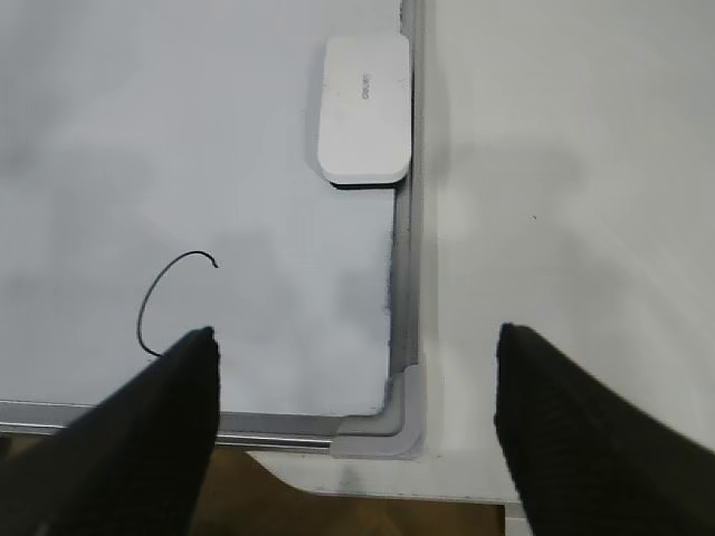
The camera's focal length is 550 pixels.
need width of the eraser seen at x=363, y=108
a: 6 cm
b: 10 cm
c: 28 cm
d: 17 cm
a
Looking at this photo, what's the depth of the eraser seen at x=363, y=108?
a: 18 cm
b: 4 cm
c: 9 cm
d: 36 cm
d
